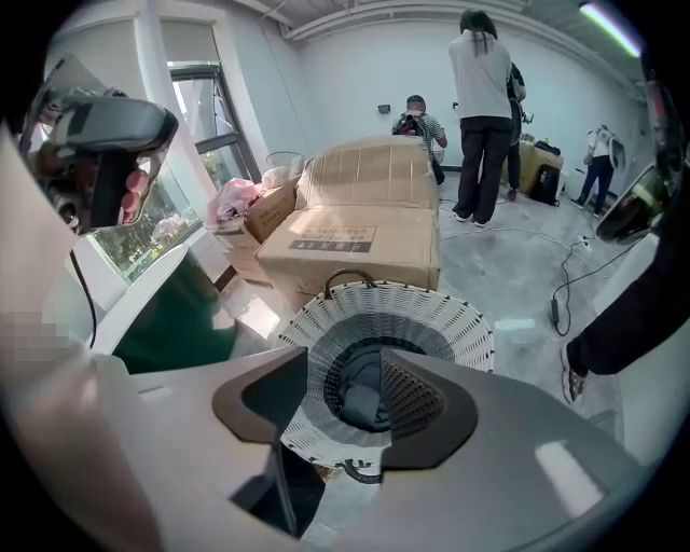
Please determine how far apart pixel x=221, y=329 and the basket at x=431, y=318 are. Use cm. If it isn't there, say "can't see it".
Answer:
~100 centimeters
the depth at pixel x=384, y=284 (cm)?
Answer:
~37 centimeters
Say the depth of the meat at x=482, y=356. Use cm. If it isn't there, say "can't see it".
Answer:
can't see it
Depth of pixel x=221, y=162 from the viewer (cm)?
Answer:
~128 centimeters
